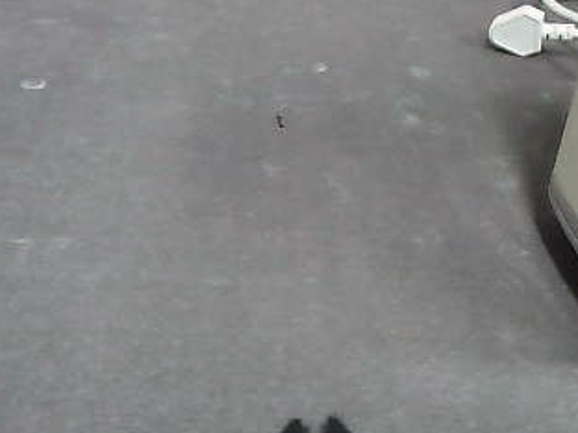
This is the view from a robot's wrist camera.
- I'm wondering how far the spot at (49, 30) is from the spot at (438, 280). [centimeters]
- Somewhere around 33.8 centimeters.
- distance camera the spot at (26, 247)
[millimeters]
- It's about 359 millimeters away.
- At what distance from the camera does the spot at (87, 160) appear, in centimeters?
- The spot at (87, 160) sits about 42.6 centimeters away.
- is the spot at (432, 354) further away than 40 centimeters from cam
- No
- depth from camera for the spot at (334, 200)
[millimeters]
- Depth: 409 millimeters.
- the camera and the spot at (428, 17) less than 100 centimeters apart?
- Yes
